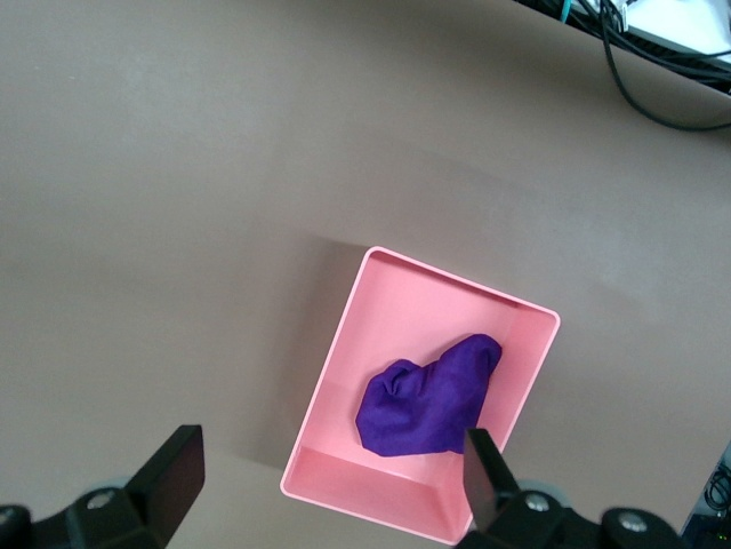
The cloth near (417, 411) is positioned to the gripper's right.
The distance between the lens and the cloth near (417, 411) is 58.1 centimetres.
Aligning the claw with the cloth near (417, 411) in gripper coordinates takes 7.9 centimetres to the right and 16.5 centimetres down.
